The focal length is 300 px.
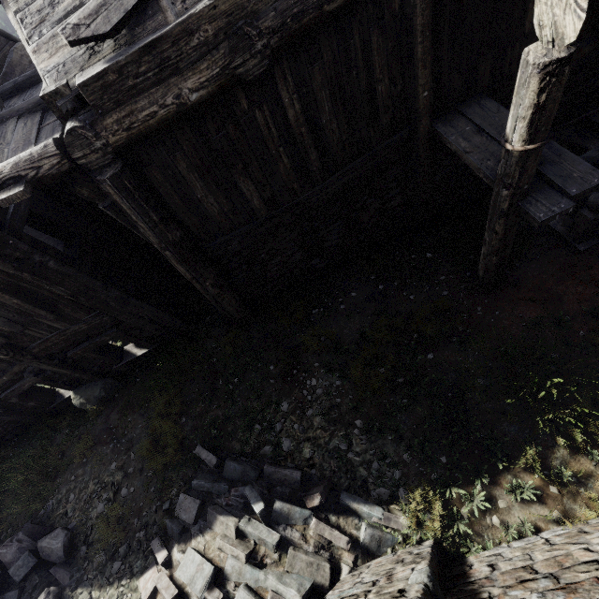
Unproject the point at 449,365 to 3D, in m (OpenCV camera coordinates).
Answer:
(2.79, 1.23, 5.56)

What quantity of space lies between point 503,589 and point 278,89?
6.36m

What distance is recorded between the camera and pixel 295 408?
6.04 meters

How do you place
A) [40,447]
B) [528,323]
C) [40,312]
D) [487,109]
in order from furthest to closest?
[40,447] → [40,312] → [528,323] → [487,109]

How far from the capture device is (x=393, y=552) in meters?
4.42

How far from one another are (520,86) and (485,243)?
252cm

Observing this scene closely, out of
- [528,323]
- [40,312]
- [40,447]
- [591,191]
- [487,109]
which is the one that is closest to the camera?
[591,191]

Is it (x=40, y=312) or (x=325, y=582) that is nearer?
(x=325, y=582)

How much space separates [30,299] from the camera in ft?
18.4

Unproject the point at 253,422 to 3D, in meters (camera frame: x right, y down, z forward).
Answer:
(-0.94, 2.51, 6.11)

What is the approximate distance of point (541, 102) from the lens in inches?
125

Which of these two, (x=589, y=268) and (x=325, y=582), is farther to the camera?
(x=589, y=268)

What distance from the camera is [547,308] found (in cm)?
544

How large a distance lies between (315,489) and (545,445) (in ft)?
11.8

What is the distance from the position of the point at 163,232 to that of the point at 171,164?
1.12m

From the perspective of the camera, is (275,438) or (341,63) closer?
(341,63)

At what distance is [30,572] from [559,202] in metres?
11.2

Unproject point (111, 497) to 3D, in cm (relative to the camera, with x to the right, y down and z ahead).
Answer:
(-399, 421, 637)

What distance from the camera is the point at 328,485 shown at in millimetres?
4996

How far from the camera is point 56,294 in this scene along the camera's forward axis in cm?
570

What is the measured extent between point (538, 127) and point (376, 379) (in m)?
4.27

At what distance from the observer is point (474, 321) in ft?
19.1

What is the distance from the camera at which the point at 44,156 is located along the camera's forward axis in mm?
4027
